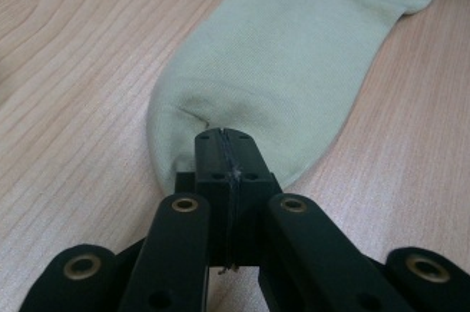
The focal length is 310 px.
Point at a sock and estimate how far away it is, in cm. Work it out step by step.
Pixel: (262, 76)
Opposite edges: (209, 17), (346, 113)
Size in the image = sqrt((346 - 209)^2 + (113 - 17)^2) = 167 px
Physical size: about 7.7 cm
Distance = focal length * physical size / size in the image = 310 * 7.7 / 167 = 14.3 cm
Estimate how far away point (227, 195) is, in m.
0.075
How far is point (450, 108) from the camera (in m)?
0.132
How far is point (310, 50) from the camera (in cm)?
14.0
